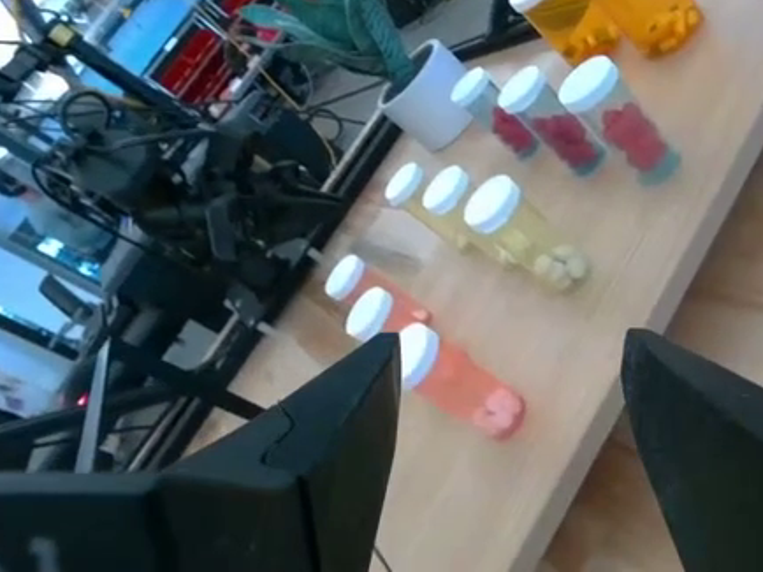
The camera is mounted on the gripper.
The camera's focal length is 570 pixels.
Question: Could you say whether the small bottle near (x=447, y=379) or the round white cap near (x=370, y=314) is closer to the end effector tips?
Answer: small bottle

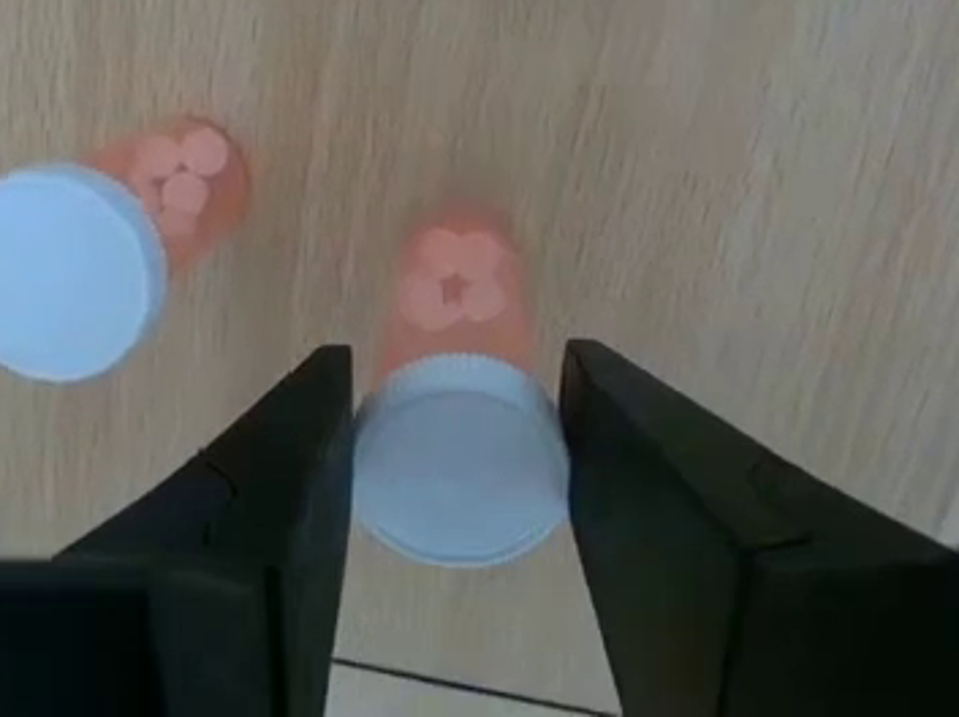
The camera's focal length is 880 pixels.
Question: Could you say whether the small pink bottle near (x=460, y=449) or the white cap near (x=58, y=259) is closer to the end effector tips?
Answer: small pink bottle

